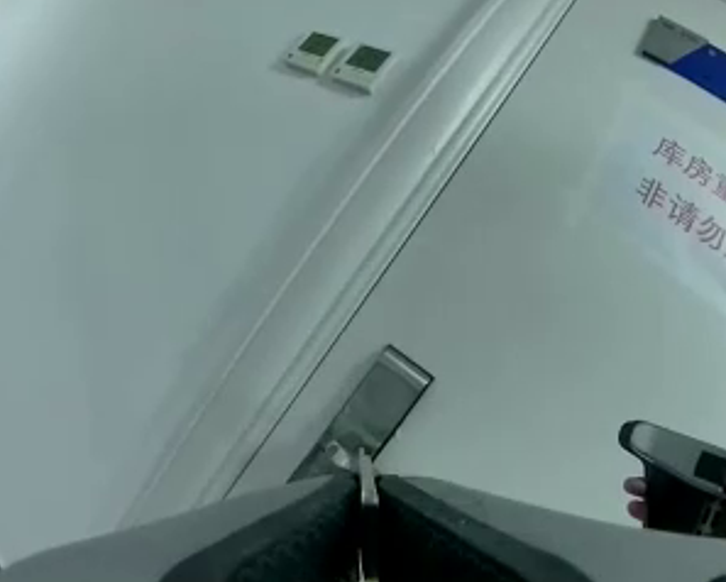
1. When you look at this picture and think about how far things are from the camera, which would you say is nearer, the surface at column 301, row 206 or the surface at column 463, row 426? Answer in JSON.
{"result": "surface at column 463, row 426"}
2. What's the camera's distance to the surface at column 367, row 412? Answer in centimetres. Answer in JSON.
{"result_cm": 44.0}
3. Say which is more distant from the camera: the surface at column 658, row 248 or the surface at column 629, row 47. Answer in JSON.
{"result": "surface at column 629, row 47"}
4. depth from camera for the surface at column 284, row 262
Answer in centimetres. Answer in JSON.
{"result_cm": 50.0}
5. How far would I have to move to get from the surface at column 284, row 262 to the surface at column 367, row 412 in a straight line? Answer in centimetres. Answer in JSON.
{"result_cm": 22.8}
